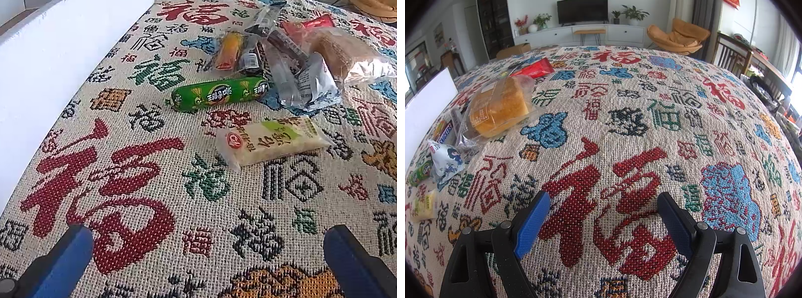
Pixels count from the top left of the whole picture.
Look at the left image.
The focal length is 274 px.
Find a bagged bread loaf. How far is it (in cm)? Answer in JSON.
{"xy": [345, 52], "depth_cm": 27.4}
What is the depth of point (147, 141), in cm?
21.7
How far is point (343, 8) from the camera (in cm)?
192.6
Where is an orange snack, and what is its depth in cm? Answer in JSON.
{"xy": [231, 51], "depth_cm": 29.0}
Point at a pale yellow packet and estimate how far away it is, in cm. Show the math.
Location: (272, 139)
Endpoints: (267, 119), (277, 159)
Apparent size = sqrt((277 - 267)^2 + (159 - 119)^2) = 41 px
Real size ≈ 3.3 cm
Distance from the camera = focal length * real size / apparent size = 274 * 3.3 / 41 = 22.1 cm
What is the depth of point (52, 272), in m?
0.07
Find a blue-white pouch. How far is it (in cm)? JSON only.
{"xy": [309, 87], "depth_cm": 25.1}
